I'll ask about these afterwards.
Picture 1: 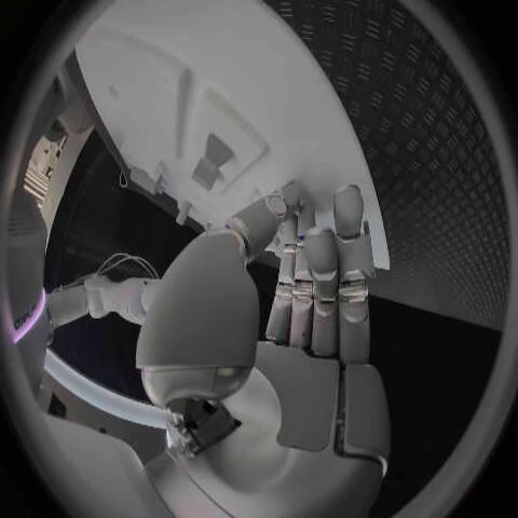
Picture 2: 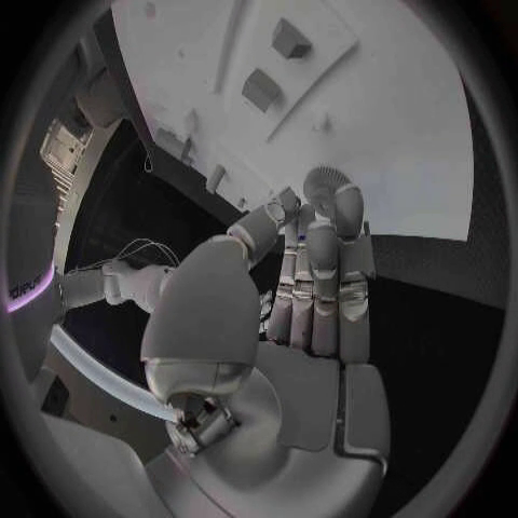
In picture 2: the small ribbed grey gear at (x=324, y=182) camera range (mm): 133
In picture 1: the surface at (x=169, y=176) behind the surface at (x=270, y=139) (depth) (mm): 124
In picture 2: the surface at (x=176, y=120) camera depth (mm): 149
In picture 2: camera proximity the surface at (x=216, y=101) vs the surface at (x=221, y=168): surface at (x=216, y=101)
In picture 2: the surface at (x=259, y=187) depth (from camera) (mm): 223
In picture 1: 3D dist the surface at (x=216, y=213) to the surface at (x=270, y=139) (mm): 191
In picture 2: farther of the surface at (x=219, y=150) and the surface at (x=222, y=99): surface at (x=219, y=150)
